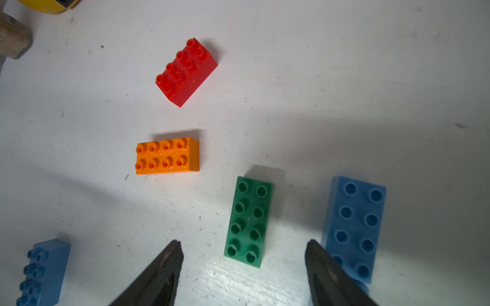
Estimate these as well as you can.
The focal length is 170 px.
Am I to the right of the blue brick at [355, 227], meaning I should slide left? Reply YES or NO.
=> NO
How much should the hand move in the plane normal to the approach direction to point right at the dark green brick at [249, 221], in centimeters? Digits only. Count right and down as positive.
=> [0.4, 2.6]
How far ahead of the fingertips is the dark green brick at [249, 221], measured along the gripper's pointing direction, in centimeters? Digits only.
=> 4.2
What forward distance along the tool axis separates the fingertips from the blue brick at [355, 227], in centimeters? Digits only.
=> 2.6
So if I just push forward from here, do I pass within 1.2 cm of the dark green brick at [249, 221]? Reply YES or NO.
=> NO
